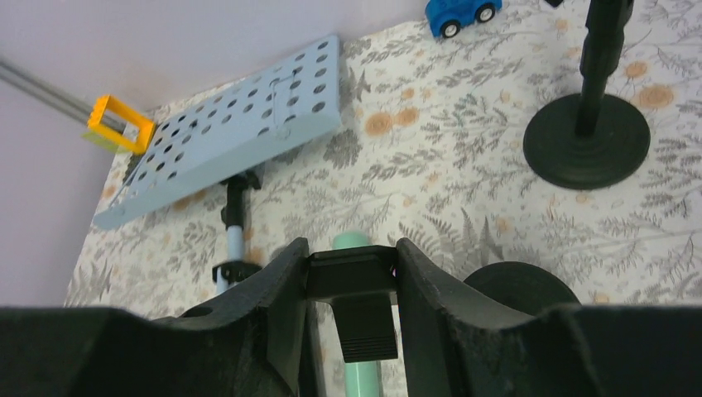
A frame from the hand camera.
Please compute the straight-line distance between the surface at (516, 131) and the surface at (12, 279). Tell me briefly.
=> Around 82.8 cm, point to point.
Please compute the straight-line distance between the surface at (193, 64) and the surface at (533, 208). Tell me briefly.
=> Around 60.4 cm, point to point.
Please compute the straight-line distance between the surface at (557, 270) and the surface at (520, 173). Tell me briefly.
=> Around 10.8 cm, point to point.
Is the surface at (12, 279) more distant from the camera than 30 cm?
=> Yep.
What distance separates the surface at (557, 270) from the camera? Tell me briefly.
=> Its depth is about 33.2 cm.
From the camera, how far is the surface at (193, 64)? Tell me briefly.
=> It's about 63.9 cm away.
For the surface at (642, 279) and the surface at (516, 131), which is farther from the camera? Tell me briefly.
=> My answer is the surface at (516, 131).
Compute the depth of the surface at (520, 173) in camera coordinates. Tell me briefly.
=> It's roughly 38.3 cm from the lens.
